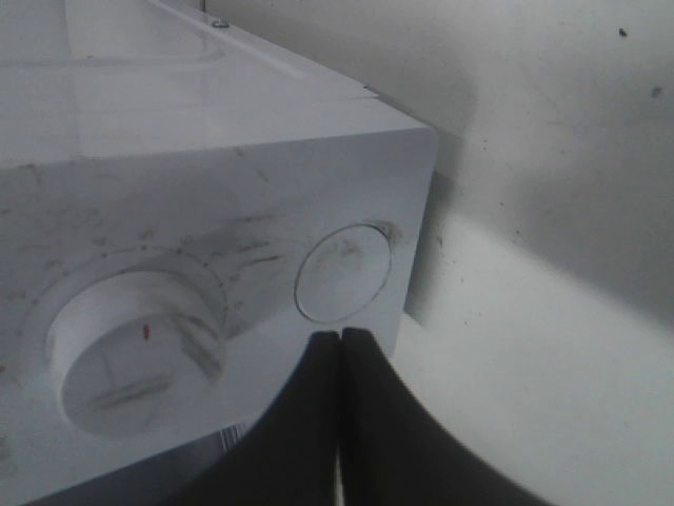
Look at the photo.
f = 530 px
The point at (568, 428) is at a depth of 15.8 centimetres.
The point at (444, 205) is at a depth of 18.7 centimetres.
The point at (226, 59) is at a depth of 21.3 centimetres.
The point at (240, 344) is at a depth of 15.5 centimetres.
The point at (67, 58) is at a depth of 17.9 centimetres.
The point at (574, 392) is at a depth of 15.4 centimetres.
